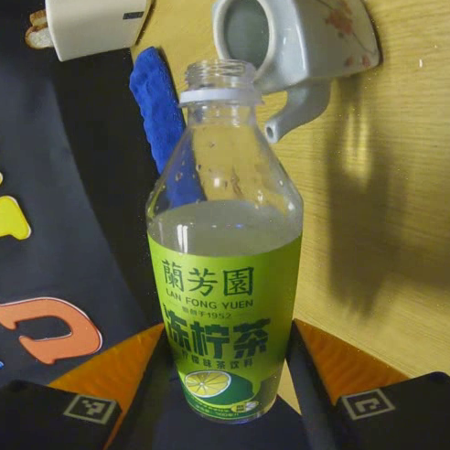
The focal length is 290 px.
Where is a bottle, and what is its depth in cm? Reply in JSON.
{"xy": [227, 199], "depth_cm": 9.3}
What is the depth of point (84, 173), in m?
0.52
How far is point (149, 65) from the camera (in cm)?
36.6
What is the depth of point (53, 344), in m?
0.62
